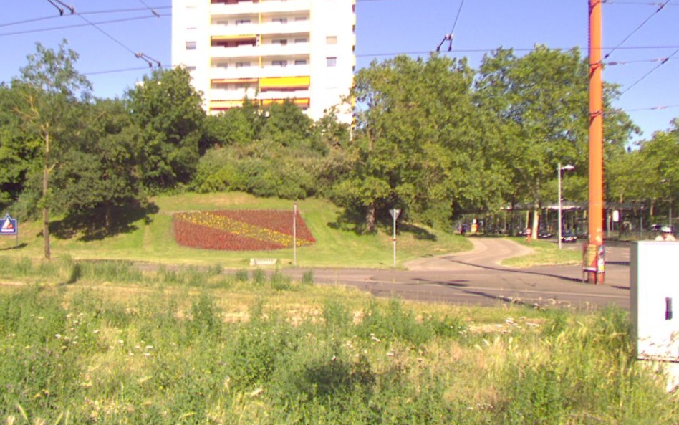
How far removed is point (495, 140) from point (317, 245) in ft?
112

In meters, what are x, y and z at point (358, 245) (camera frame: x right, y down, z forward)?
(1.09, 2.04, 46.54)

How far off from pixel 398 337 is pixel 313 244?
117ft

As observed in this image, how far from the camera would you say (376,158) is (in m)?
48.3

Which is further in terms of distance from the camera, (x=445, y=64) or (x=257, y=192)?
(x=445, y=64)

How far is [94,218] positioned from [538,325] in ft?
139

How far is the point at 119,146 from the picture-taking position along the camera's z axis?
1710 inches

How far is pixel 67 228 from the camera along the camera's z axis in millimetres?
48221

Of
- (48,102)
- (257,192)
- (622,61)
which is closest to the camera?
(48,102)

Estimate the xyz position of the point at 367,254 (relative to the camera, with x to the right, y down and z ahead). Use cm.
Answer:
(155, 247, 4448)

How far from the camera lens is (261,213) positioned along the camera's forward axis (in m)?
50.4

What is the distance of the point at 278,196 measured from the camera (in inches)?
2091

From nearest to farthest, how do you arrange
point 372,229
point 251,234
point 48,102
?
point 48,102
point 251,234
point 372,229

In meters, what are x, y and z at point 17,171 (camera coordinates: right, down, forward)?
(-24.57, -3.09, 51.63)

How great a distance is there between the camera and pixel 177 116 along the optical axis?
5030cm

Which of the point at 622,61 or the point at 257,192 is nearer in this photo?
the point at 622,61

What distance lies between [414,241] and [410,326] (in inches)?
1618

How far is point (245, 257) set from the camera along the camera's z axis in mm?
40266

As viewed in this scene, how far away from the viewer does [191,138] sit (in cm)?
5263

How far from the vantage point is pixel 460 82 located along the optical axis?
76.9m

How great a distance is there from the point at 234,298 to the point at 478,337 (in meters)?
5.95

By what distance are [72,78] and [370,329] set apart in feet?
61.9

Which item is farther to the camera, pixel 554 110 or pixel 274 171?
pixel 554 110
